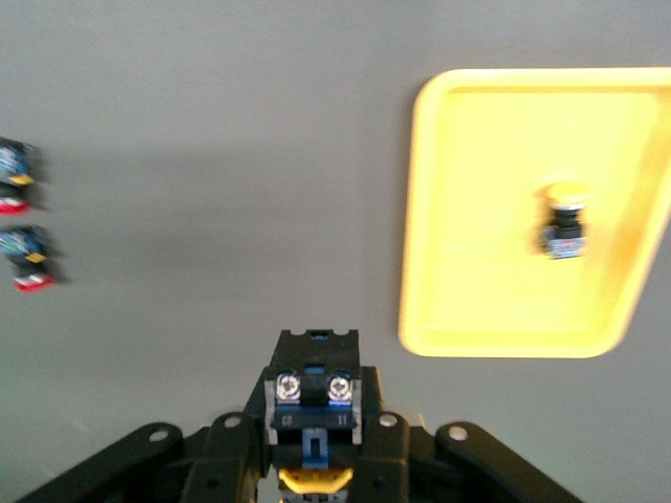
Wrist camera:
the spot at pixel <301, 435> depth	0.12m
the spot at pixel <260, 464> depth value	0.12m
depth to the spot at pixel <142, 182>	0.45m
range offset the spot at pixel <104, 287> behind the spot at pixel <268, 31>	0.14m
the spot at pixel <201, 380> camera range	0.59m
